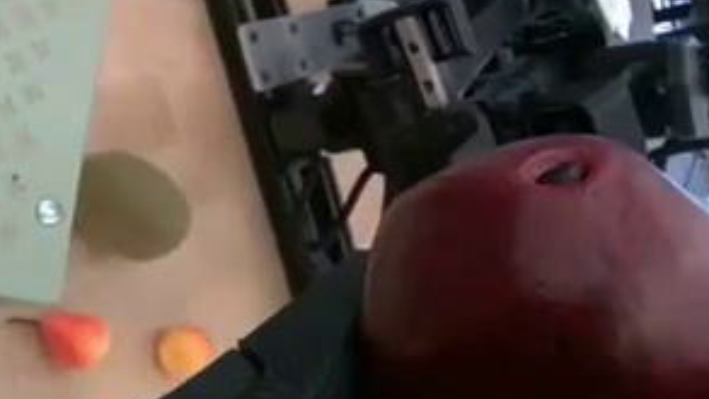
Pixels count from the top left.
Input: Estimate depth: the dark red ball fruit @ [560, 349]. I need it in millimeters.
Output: Estimated at 73 millimetres.
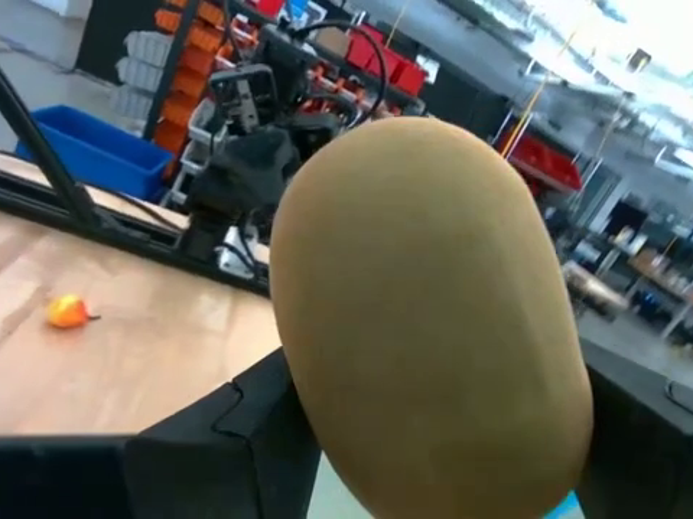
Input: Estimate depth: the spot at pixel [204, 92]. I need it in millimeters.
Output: Estimated at 2447 millimetres.
